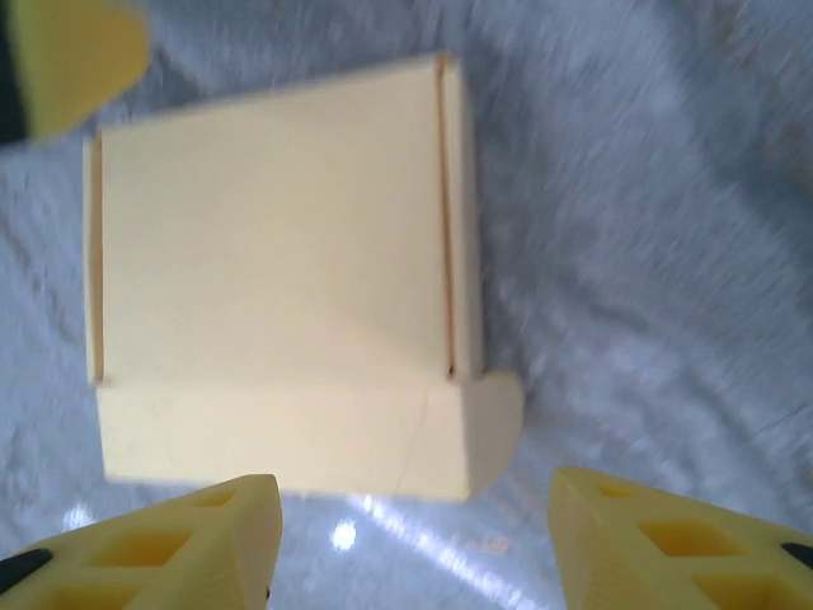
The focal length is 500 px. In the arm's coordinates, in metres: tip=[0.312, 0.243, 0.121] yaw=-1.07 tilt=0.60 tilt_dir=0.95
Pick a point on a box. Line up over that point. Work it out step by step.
Box: at (273, 267)
Going straight down, the gripper lands at: (471, 437)
Gap right in the picture ≈ -0.067 m
Gap up in the picture ≈ 0.057 m
Picture right, in the arm's axes = (cos(yaw), sin(yaw)) = (cos(-1.07), sin(-1.07)) = (0.480, -0.877)
Picture up, in the arm's axes = (-sin(yaw), cos(yaw)) = (0.877, 0.480)
Move = gap right × picture right + gap up × picture up = -0.067 × (0.480, -0.877) + 0.057 × (0.877, 0.480) = (0.018, 0.086) m
Goal = tip + move = (0.312, 0.243) + (0.018, 0.086) = (0.330, 0.329) m
Distance to move = √(0.018² + 0.086²) = 0.088 m
Lined up already (within 0.02 m)? 0.088 ≥ 0.02, so no
